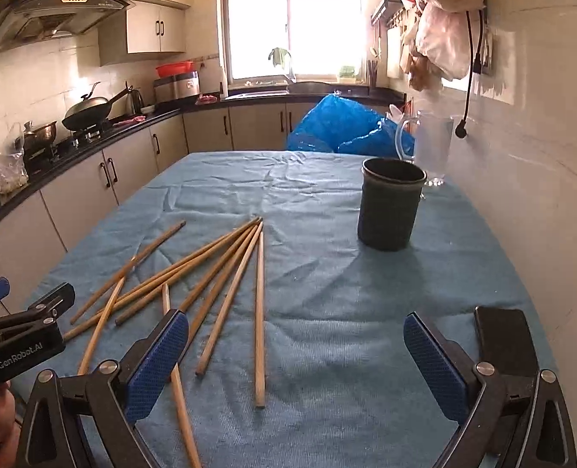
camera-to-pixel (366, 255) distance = 12.3 inches
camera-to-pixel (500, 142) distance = 16.7 inches
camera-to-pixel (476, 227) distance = 13.9 inches
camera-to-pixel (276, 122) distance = 59.1 inches
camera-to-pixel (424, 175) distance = 10.8 inches
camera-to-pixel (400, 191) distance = 10.5 inches
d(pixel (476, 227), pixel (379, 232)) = 8.2 inches
